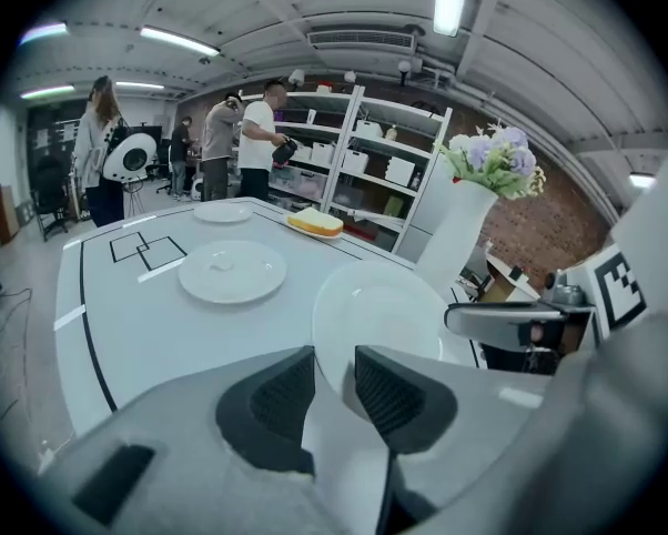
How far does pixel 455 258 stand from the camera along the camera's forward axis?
282 mm

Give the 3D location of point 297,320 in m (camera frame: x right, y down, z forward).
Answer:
(-0.043, 0.064, 0.195)

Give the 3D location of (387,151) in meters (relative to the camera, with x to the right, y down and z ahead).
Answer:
(0.670, -1.445, 1.776)

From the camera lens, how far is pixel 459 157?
0.736 feet

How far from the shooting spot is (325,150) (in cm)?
168.2

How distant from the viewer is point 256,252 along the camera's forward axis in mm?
273

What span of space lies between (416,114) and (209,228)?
6.789ft

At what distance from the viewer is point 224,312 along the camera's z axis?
6.69 inches

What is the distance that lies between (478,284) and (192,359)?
2317 millimetres

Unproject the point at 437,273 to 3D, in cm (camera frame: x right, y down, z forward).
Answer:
(20.9, 1.3, 30.7)

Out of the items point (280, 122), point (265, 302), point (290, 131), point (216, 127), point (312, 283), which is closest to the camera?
point (265, 302)

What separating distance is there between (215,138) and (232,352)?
7.339 feet

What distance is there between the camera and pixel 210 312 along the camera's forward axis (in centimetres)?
16.3

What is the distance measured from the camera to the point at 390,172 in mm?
1570

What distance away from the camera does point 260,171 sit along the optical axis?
1.407m

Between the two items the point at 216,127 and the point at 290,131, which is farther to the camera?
the point at 290,131

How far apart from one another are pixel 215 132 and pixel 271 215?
73.87 inches

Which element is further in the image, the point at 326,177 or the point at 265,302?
the point at 326,177

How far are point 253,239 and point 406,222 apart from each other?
1.716 meters

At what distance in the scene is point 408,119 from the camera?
1.420 m

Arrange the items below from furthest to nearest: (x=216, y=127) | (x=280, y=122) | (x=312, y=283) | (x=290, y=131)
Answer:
(x=290, y=131) > (x=280, y=122) > (x=216, y=127) > (x=312, y=283)

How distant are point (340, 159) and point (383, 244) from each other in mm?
1309
